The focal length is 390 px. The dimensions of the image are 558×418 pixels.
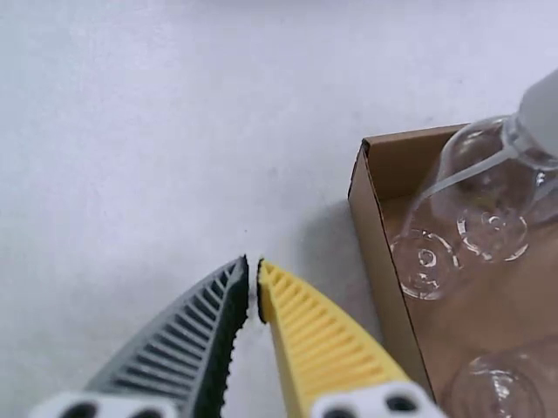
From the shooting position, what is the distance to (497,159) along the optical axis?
11.6 cm

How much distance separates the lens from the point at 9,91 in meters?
0.26

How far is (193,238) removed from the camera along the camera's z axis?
8.05 inches

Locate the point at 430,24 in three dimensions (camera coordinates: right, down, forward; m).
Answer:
(0.108, -0.134, 0.285)

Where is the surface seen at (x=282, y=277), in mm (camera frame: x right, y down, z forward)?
(1, 22, 126)

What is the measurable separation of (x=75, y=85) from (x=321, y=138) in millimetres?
165

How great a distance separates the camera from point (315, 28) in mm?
285

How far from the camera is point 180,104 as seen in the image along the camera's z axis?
0.25m

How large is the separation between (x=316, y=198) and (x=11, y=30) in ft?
0.86

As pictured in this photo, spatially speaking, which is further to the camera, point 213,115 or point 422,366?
point 213,115

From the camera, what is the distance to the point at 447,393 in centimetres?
16.7

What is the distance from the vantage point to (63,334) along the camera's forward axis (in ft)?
0.59

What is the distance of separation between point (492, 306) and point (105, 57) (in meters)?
0.28

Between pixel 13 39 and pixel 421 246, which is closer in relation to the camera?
pixel 421 246

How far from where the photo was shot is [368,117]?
244mm

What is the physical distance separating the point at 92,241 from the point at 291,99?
144mm

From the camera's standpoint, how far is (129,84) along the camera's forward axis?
25.9 centimetres

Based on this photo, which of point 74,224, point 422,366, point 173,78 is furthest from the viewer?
point 173,78

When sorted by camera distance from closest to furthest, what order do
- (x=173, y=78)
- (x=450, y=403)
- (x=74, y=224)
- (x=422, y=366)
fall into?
1. (x=422, y=366)
2. (x=450, y=403)
3. (x=74, y=224)
4. (x=173, y=78)

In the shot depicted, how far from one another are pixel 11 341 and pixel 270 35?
0.24 m

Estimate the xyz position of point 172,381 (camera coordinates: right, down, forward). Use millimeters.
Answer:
(-22, 35, 81)

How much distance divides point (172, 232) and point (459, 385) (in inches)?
6.00

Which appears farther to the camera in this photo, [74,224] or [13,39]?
[13,39]
